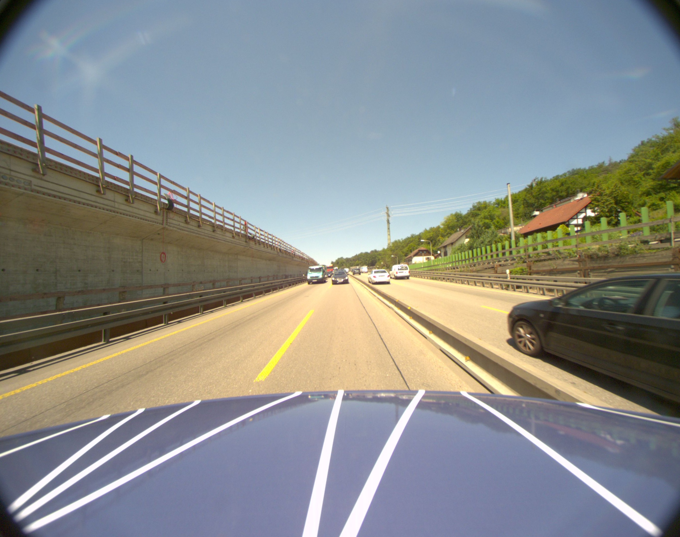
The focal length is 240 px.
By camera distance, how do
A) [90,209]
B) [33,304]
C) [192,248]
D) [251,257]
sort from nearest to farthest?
[33,304] < [90,209] < [192,248] < [251,257]

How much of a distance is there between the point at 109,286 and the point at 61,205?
360 centimetres

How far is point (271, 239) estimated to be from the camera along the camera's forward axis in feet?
90.8

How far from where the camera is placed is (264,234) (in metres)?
25.4

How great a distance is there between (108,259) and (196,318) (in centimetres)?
417

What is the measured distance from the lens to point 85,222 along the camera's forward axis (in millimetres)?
8139

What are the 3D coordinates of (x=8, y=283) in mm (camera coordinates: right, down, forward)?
(-9206, 334, 6599)

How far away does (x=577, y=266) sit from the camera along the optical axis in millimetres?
10693

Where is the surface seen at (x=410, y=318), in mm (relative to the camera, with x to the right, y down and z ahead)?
(1862, 1262, 6405)

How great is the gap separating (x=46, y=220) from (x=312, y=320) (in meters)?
8.60

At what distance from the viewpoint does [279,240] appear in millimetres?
31131

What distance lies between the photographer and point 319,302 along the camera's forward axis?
12.6 meters

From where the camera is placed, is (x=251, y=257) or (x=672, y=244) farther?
(x=251, y=257)

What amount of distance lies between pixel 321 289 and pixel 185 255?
34.2 ft

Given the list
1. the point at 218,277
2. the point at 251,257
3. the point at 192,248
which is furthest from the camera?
the point at 251,257

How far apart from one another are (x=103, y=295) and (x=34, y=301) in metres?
1.71

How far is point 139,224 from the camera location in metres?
9.77

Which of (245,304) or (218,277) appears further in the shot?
(218,277)

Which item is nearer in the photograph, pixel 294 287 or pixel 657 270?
pixel 657 270

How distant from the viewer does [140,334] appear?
25.2 ft

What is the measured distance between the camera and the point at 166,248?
1260 cm

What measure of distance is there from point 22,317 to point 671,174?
33.9m

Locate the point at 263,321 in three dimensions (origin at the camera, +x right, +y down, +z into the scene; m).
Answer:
(-2.68, 1.74, 8.21)
